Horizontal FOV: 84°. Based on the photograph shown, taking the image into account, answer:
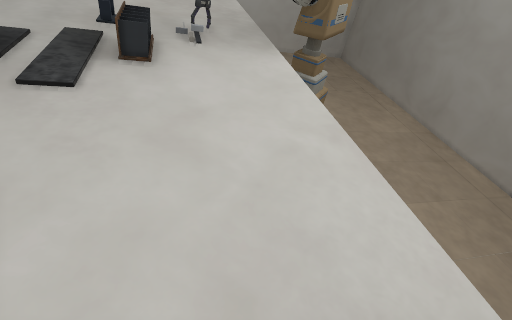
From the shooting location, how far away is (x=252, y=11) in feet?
12.502

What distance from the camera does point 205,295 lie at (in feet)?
1.489

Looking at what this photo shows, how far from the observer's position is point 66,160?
2.075 feet

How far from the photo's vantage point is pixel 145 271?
1.534ft

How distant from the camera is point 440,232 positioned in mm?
1826

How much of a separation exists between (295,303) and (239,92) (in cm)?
77.4

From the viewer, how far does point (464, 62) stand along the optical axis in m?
2.632

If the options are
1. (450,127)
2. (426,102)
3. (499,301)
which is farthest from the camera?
(426,102)

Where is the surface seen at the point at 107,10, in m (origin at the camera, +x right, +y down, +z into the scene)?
(-0.726, -0.731, 1.386)

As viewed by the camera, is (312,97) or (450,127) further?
(450,127)

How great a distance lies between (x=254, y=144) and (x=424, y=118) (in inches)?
114.89

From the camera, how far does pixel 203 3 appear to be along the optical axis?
1.499m

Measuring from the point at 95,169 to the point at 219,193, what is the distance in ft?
0.913

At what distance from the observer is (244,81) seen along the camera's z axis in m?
1.143

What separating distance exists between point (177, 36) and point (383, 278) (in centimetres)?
139.6

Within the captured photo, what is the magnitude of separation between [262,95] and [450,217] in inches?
67.50

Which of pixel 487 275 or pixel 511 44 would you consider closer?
pixel 487 275

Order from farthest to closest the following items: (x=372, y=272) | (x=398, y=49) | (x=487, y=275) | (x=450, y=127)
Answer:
1. (x=398, y=49)
2. (x=450, y=127)
3. (x=487, y=275)
4. (x=372, y=272)

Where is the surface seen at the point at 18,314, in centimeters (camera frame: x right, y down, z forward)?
(-32.7, 21.3, 39.0)

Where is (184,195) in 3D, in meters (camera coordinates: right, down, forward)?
(-0.154, 0.077, 0.612)

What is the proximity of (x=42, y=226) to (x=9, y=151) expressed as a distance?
0.817ft

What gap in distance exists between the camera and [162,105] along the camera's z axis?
888 mm
